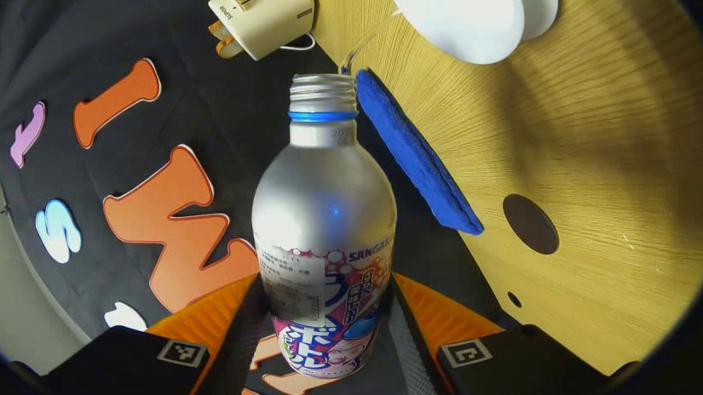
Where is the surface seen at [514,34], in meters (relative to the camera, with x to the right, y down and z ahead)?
(0.071, -0.072, 0.078)

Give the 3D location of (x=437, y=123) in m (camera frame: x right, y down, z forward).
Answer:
(0.119, -0.111, 0.345)

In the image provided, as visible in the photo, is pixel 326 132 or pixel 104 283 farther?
pixel 104 283

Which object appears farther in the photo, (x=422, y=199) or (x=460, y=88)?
(x=422, y=199)

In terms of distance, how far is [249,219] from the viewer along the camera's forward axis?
0.550 m

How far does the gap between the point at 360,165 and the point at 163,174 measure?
0.593 m

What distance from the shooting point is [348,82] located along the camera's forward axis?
0.327 feet

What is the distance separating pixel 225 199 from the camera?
538 mm

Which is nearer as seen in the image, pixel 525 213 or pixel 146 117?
pixel 525 213

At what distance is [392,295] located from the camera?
12.2cm

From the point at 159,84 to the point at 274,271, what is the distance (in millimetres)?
685

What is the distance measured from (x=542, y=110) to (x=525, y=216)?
0.169 m

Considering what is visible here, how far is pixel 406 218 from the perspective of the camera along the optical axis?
600 millimetres

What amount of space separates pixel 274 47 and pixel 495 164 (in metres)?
0.480

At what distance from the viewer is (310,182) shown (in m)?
0.097

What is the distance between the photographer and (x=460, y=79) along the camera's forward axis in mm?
226

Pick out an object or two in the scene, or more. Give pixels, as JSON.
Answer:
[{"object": "silver water bottle", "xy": [324, 231]}]

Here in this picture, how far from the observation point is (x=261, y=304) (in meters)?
0.122
